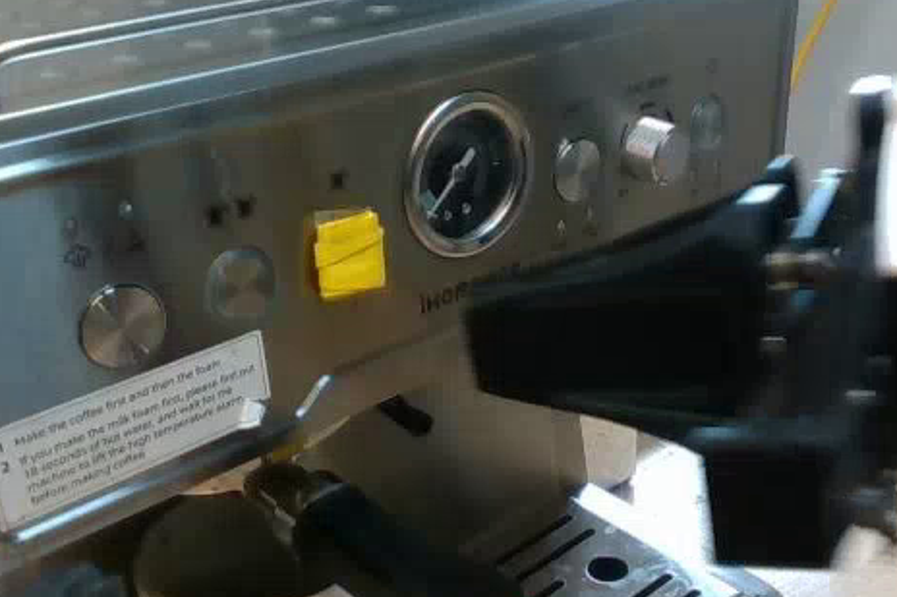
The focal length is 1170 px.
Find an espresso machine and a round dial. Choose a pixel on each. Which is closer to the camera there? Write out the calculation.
Espresso machine: pixel (217, 188), depth ≈ 26.6 cm
Round dial: pixel (470, 169), depth ≈ 32.1 cm
Depths: 26.6 < 32.1
Closer to the camera: espresso machine
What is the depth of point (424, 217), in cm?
31.4
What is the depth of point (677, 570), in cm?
52.1
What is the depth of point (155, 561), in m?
0.39
